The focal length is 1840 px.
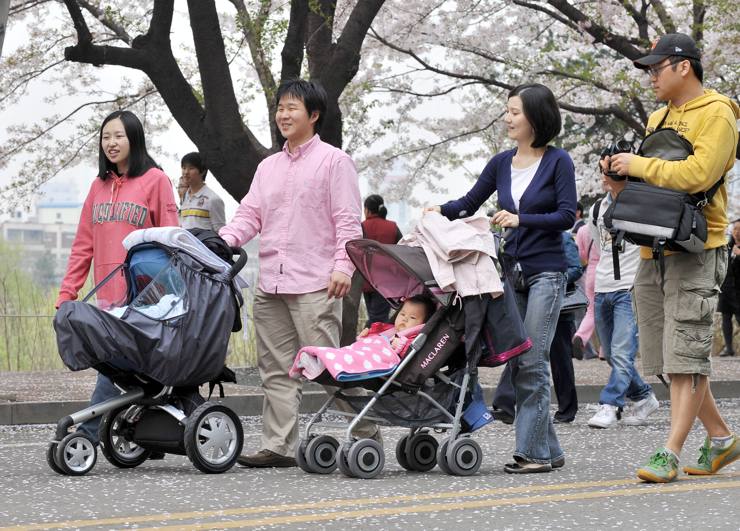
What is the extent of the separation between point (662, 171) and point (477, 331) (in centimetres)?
121

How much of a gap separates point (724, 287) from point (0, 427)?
16.9 meters

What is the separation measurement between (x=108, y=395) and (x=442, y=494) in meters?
2.62

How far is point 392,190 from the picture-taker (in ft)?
129

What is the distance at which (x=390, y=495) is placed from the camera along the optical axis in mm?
8312

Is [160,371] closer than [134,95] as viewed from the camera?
Yes

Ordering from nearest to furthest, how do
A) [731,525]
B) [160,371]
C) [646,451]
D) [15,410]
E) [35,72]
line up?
[731,525], [160,371], [646,451], [15,410], [35,72]

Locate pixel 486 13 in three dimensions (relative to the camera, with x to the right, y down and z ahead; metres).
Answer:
(2.04, -4.41, 32.12)

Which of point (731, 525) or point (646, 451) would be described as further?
point (646, 451)

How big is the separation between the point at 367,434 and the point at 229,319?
111 cm

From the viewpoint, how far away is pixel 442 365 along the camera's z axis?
938cm

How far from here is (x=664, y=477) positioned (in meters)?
8.66

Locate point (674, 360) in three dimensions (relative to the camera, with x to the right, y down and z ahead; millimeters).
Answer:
(1468, 461, 8867)

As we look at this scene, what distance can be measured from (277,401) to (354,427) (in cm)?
83

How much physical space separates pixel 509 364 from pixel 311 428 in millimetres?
1526

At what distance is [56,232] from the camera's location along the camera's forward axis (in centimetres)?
3544

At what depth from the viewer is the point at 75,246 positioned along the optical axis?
1086 cm

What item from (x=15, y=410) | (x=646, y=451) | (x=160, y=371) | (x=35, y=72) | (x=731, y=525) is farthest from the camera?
(x=35, y=72)

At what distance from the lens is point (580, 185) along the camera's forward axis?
46.9 m

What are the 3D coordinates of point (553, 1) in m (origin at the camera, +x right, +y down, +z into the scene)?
(2.66, -3.84, 26.69)

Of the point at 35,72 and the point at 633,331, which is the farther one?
the point at 35,72

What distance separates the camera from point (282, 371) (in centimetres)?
1052

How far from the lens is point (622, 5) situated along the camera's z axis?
27703 mm
